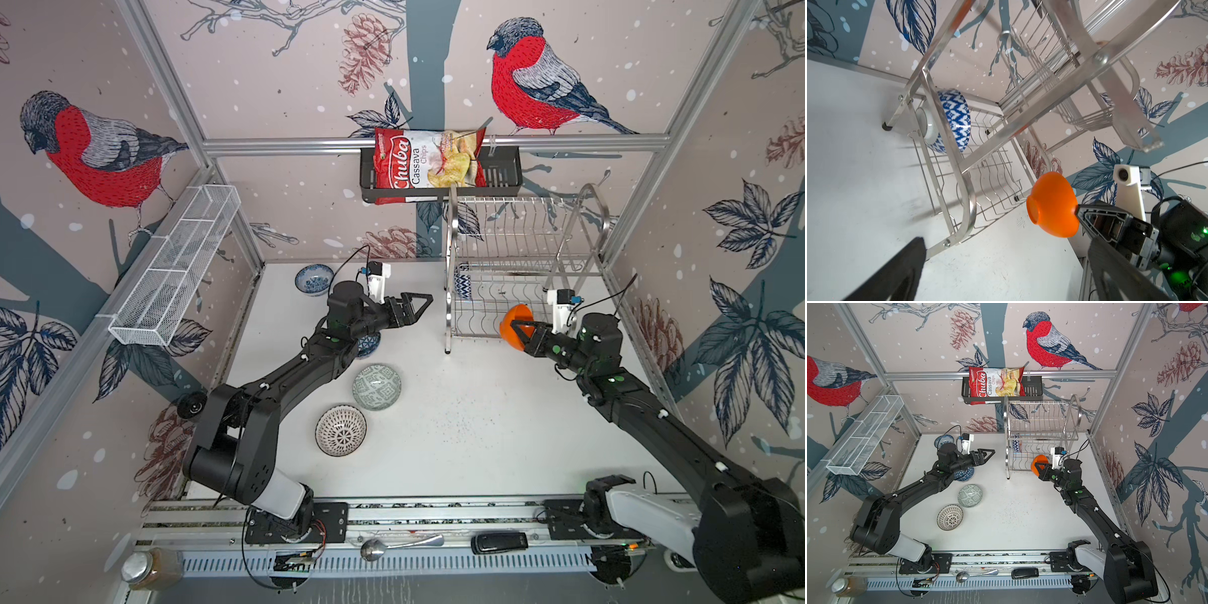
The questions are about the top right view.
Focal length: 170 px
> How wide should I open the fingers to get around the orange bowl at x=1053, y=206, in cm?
Measured across, the orange bowl at x=1053, y=206 comes to 8.8cm.
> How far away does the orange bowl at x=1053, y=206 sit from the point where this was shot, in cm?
Relative to the camera, the orange bowl at x=1053, y=206 sits at a depth of 27.6cm.
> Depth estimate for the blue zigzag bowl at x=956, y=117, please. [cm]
The depth of the blue zigzag bowl at x=956, y=117 is 26.7cm.
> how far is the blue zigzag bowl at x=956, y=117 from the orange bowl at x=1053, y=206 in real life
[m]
A straight line from the orange bowl at x=1053, y=206 to the blue zigzag bowl at x=956, y=117 would be 0.205m long.
